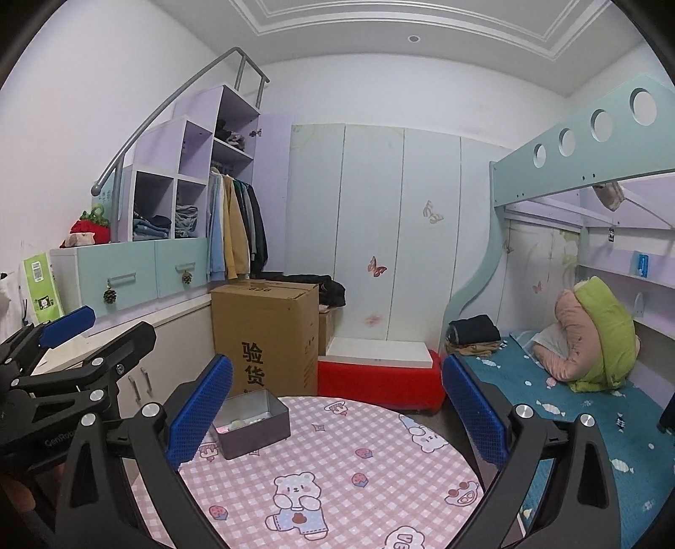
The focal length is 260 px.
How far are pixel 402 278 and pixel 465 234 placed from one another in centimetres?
52.3

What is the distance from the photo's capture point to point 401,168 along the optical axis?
1.561 m

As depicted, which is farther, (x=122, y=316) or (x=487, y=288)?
(x=487, y=288)

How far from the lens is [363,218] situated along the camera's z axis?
5.427 ft

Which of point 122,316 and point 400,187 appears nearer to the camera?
point 122,316

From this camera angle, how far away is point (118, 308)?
684mm

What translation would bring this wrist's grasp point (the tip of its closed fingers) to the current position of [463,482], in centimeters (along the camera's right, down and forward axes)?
(20.6, 29.7, 17.6)

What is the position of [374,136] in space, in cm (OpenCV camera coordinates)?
(23.6, -98.2, 154.7)

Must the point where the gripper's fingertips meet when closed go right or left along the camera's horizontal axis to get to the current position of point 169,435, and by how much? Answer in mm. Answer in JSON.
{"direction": "left", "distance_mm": 54}

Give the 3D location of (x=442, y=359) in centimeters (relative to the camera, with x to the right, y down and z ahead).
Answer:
(67.5, 49.7, 156.8)

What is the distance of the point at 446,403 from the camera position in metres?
1.497

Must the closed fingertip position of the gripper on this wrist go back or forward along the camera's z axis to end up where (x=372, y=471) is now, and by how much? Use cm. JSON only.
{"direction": "forward", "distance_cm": 22.8}

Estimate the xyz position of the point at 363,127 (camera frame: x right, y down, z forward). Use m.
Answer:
(0.161, -1.054, 1.546)

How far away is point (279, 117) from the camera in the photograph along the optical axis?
1524 millimetres

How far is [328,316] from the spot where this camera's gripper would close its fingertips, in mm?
1418

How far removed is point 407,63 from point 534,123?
3.616 ft

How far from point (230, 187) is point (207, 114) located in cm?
47.0

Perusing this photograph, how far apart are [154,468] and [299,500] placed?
1.229 feet

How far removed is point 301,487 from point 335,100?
203.2 cm

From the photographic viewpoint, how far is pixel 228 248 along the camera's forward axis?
1.242m

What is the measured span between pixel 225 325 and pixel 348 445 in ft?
2.884

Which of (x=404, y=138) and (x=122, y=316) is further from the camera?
(x=404, y=138)

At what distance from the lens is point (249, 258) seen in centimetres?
140.1

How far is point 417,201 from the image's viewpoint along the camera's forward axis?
1584mm

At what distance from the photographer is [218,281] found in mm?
1284
